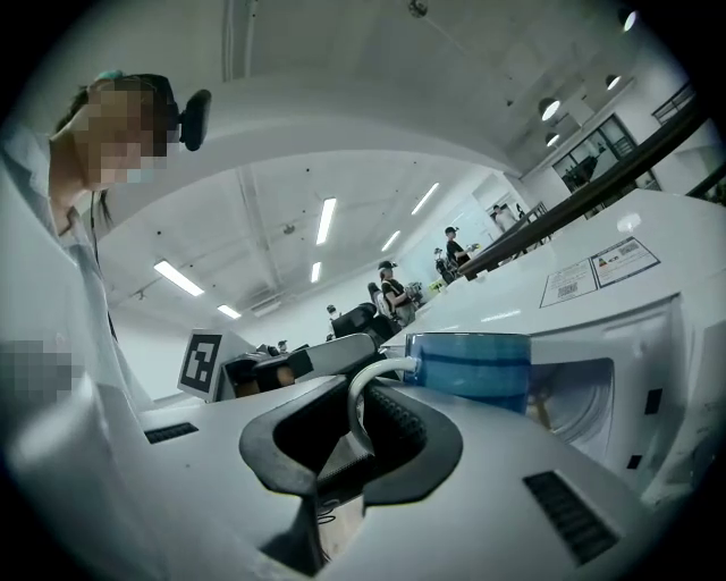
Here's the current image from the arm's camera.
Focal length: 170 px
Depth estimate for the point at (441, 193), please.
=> 4.24 metres
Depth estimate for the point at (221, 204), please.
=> 1.86 metres
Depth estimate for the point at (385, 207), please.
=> 4.55 metres
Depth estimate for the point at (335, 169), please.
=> 2.67 metres
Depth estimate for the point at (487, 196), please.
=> 3.50 metres
